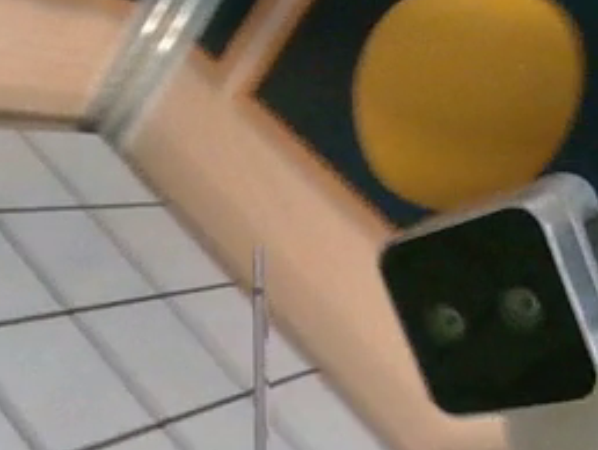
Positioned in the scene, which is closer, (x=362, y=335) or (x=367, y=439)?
(x=367, y=439)

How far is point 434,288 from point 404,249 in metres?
0.010

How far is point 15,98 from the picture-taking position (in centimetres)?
78.6

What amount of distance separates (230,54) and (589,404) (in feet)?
2.251

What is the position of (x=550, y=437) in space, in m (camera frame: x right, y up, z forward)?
(0.051, -0.044, 0.188)

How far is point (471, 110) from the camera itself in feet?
2.396

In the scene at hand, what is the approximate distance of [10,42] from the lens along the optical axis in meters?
0.741

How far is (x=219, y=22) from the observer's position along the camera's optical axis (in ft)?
2.746

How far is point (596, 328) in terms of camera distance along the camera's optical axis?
6.86 inches

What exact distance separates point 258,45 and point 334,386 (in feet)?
0.999

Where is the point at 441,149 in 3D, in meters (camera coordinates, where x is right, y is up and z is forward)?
(0.111, 0.058, 0.742)

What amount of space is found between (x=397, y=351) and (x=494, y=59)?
24.2 cm

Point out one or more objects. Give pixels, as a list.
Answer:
- card (260, 430)

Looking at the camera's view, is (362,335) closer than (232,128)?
Yes

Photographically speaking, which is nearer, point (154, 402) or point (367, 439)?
point (154, 402)

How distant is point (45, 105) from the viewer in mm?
819

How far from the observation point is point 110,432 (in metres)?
0.527

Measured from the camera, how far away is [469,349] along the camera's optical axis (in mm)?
189
